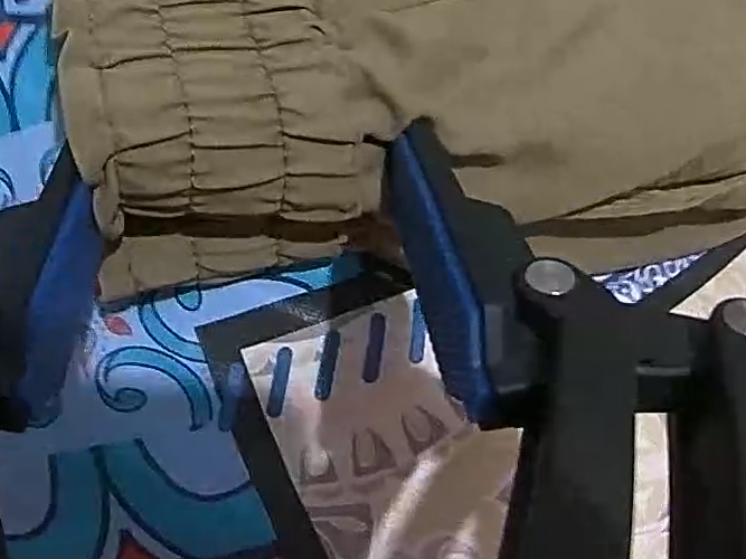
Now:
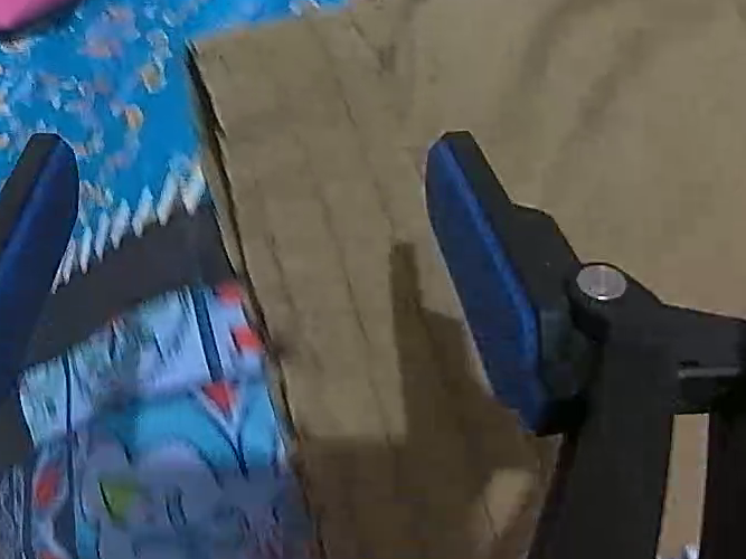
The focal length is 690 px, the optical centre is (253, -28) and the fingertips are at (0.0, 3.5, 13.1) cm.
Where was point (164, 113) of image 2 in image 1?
out of view
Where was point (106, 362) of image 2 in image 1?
out of view
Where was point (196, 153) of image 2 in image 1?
out of view
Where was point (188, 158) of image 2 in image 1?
out of view
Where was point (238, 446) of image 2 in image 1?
[10, 90]
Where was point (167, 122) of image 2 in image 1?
out of view
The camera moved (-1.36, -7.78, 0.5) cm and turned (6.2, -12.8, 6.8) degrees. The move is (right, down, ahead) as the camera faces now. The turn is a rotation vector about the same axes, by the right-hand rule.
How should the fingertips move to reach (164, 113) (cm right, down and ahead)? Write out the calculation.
In image 1: out of view, so can't triangulate
Estimated depth ≈ 24.2 cm
Right of the camera = (x - centre x) × depth / focal length = (164 - 253) × 24.2 / 690 = -3.1 cm
Down from the camera = (y - centre y) × depth / focal length = (113 - (-28)) × 24.2 / 690 = 4.9 cm
From the fingertips = (right, down, depth) - fingertips = (-3.1, 4.9, 24.2) - (0.0, 3.5, 13.1) = (-3.1, 1.4, 11.1) cm
Between the fingers? no
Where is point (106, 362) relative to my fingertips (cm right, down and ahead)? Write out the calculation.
In image 1: out of view, so can't triangulate
Estimated depth ≈ 18.5 cm
Right of the camera ≈ -4.5 cm
Down from the camera ≈ 12.1 cm
From the fingertips = (right, down, depth) - fingertips = (-4.5, 12.1, 18.5) - (0.0, 3.5, 13.1) = (-4.5, 8.6, 5.4) cm
Between the fingers? no
